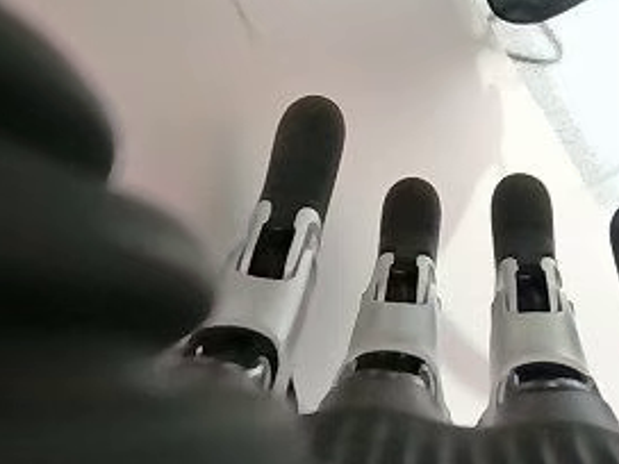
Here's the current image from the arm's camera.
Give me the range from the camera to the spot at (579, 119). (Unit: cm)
50.4 centimeters.
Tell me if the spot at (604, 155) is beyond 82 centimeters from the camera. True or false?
False.
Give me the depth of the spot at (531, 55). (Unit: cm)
50.6 centimeters.
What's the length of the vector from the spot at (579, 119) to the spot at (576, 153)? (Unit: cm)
2.7 centimeters.
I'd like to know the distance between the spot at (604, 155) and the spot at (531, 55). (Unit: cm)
9.7 centimeters.
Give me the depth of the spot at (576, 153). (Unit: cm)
51.0 centimeters.
